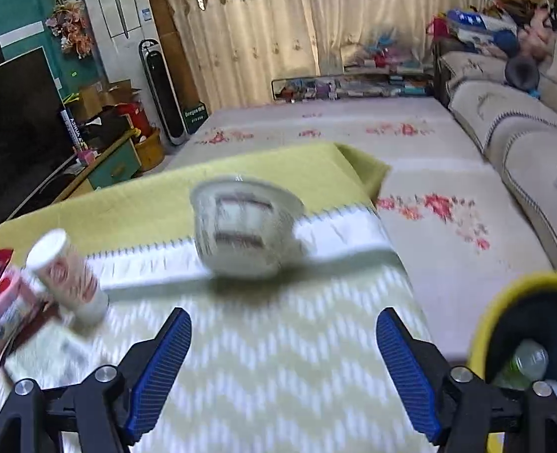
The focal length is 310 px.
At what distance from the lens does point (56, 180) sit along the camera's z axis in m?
1.471

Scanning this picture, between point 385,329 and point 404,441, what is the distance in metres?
0.096

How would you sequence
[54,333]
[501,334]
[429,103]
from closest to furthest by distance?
[54,333] → [501,334] → [429,103]

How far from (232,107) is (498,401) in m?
2.854

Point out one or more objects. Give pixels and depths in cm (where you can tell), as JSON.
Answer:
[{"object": "blurred bowl", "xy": [246, 228], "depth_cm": 20.1}, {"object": "bottle", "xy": [529, 360], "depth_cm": 24.0}, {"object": "yellow-rimmed bin", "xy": [549, 283]}]

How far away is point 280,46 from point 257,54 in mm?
213

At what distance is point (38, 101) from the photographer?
1333 millimetres

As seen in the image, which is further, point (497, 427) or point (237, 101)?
point (237, 101)

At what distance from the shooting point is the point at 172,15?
2.101 meters

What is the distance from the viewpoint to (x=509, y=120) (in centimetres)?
97.7

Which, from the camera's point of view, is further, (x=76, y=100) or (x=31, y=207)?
(x=76, y=100)

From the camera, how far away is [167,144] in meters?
2.285

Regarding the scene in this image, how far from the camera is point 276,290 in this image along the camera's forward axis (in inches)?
9.23

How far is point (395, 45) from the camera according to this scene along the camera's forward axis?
207.4cm

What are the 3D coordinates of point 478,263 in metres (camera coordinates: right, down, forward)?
(0.614, 0.109, 0.791)

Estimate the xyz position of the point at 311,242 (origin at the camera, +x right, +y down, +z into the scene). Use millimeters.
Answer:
(28, 14, 264)

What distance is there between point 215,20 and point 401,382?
9.167 feet

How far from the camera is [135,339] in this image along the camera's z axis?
216mm
